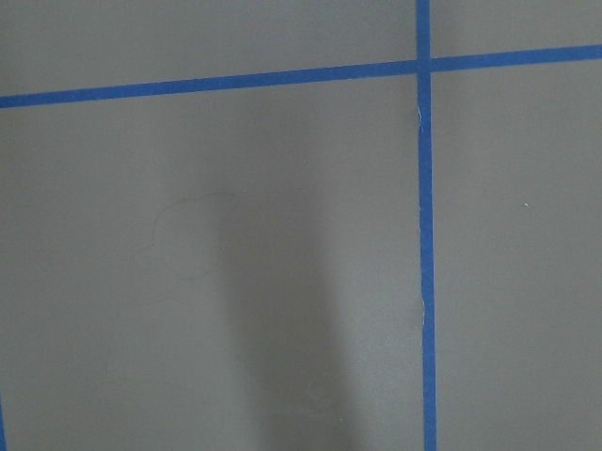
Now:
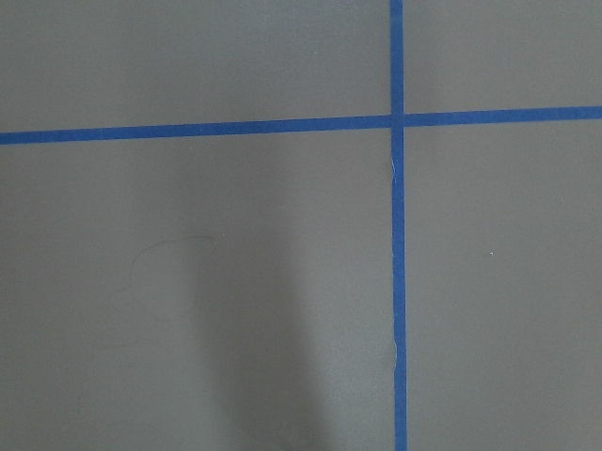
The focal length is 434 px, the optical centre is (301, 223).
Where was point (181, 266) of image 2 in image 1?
[202, 224]
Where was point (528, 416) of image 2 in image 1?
[564, 376]
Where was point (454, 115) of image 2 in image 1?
[484, 57]
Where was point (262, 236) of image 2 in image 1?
[284, 191]
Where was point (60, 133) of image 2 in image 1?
[81, 92]
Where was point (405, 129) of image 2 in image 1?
[432, 74]
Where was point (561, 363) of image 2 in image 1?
[600, 320]
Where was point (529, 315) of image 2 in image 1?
[566, 269]
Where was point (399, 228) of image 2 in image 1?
[426, 180]
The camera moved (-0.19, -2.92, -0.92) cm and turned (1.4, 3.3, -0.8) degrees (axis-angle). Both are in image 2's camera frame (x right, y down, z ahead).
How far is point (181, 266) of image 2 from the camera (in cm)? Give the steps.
Same point in image 1: (202, 224)
Lens distortion: small
Corrected for the turn = (202, 224) rotated by (-1.4, -3.3, 0.8) degrees = (175, 233)
Parallax in y = 233 − 266 = -33 px
Pixels from centre = 233 − 223 = 10 px
Depth = (focal length × move down − pixels from centre × move ahead) / parallax = (434 × (-2.92) − 10 × (-0.92)) / (-33) = (-1267.28 − (-9.2)) / (-33) = -1258.08 / (-33) = 38.1 cm
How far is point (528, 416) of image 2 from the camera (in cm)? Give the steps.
Same point in image 1: (564, 376)
Lens distortion: small
Corrected for the turn = (564, 376) rotated by (-1.4, -3.3, 0.8) degrees = (531, 386)
Parallax in y = 386 − 416 = -30 px
Pixels from centre = 386 − 223 = 163 px
Depth = (focal length × move down − pixels from centre × move ahead) / parallax = (434 × (-2.92) − 163 × (-0.92)) / (-30) = (-1267.28 − (-149.96)) / (-30) = -1117.32 / (-30) = 37.2 cm
